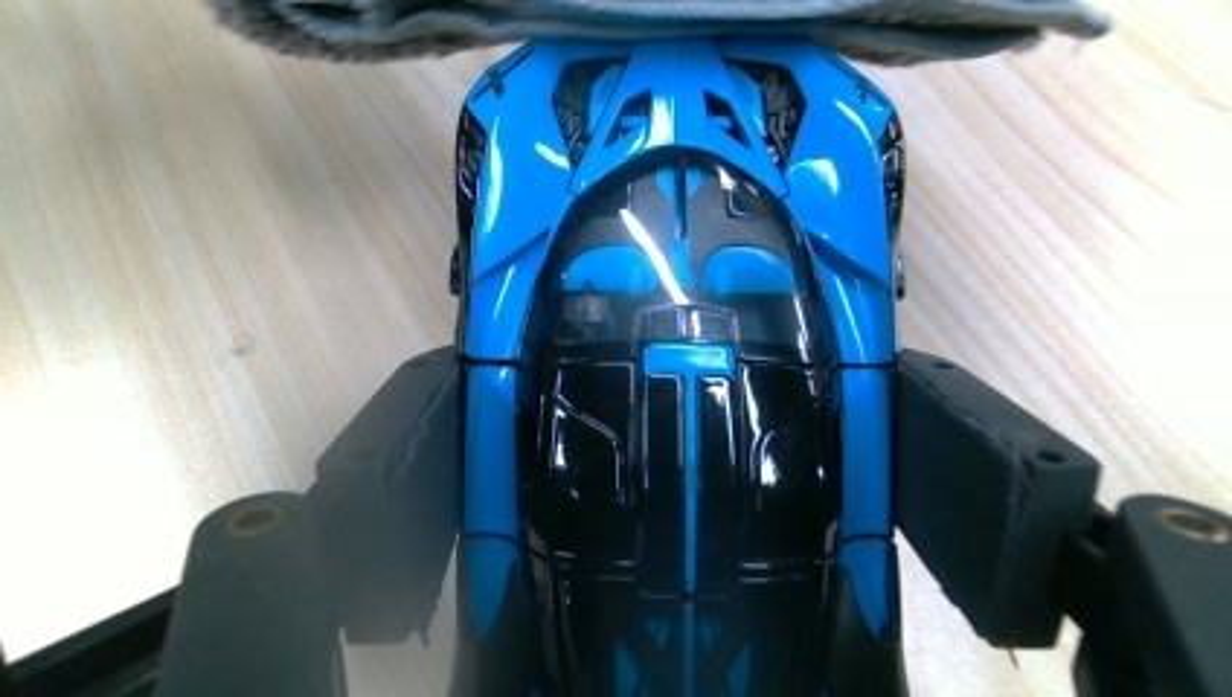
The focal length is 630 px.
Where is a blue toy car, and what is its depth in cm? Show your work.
Location: (681, 164)
Edges: (463, 367), (890, 367)
Span in the image = 890 − 463 = 427 px
Real span ≈ 5.5 cm
Depth = focal length × real span / span in the image = 630 × 5.5 / 427 = 8.1 cm
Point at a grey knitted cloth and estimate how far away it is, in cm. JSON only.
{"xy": [899, 33], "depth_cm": 10.1}
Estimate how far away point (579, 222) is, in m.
0.08
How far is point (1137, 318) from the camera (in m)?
0.15
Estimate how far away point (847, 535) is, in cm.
7.9
